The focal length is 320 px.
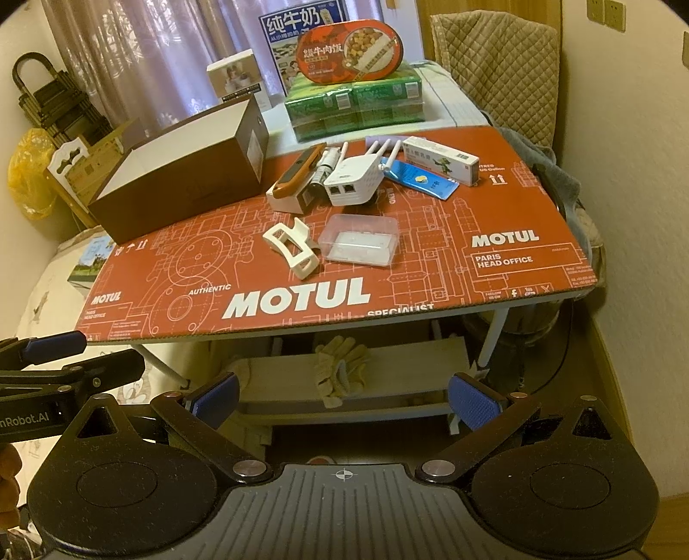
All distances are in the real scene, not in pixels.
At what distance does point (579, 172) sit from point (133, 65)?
2311mm

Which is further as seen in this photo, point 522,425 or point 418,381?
point 418,381

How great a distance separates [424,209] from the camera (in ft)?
1.350

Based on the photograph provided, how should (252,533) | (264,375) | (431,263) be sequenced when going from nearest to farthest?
(252,533) → (431,263) → (264,375)

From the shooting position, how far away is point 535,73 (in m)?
0.686

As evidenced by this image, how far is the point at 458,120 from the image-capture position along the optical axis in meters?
0.546

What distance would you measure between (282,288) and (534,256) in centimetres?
30.2

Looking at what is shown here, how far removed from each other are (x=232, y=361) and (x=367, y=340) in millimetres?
353

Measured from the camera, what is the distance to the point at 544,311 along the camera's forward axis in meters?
0.628

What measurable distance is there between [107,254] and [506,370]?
134.1cm

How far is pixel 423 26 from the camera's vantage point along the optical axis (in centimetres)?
67.4

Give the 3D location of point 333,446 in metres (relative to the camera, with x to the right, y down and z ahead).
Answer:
(-0.031, 0.465, 0.937)

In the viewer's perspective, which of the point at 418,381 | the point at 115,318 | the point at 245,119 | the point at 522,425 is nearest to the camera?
the point at 522,425

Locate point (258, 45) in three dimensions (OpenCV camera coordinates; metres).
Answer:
(-0.462, -1.358, 1.304)

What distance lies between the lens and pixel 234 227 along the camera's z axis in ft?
1.581

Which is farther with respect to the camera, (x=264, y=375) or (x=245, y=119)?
(x=264, y=375)

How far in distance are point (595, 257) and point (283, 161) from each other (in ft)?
2.853

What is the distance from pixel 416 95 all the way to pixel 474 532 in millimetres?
645

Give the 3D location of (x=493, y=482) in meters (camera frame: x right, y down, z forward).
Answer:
(0.029, 0.035, 0.050)

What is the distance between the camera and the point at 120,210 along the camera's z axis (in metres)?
0.489

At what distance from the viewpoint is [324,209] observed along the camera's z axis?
455mm

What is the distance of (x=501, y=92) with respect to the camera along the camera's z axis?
76.2 cm

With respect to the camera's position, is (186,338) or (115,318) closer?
(186,338)
